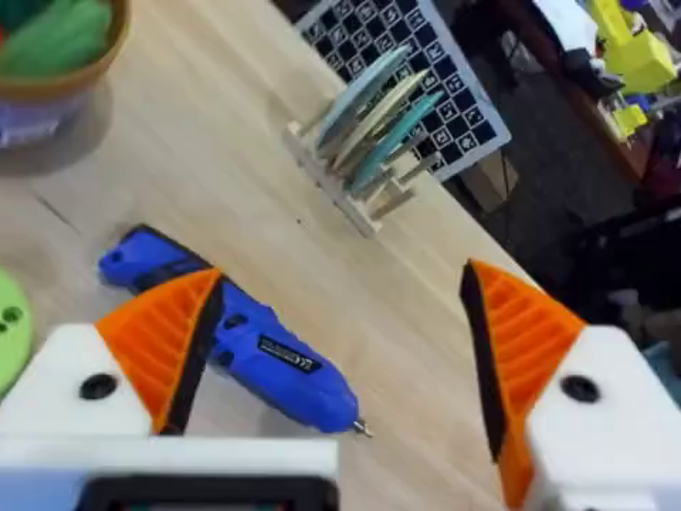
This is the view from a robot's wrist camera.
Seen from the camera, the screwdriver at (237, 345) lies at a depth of 0.338 meters.
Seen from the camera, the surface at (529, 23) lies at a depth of 1.179 meters.
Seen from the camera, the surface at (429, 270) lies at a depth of 0.533 meters.
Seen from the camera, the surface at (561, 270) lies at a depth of 2.400 meters.
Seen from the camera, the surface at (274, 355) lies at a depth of 0.345 meters.
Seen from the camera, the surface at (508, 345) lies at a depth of 0.139 meters.
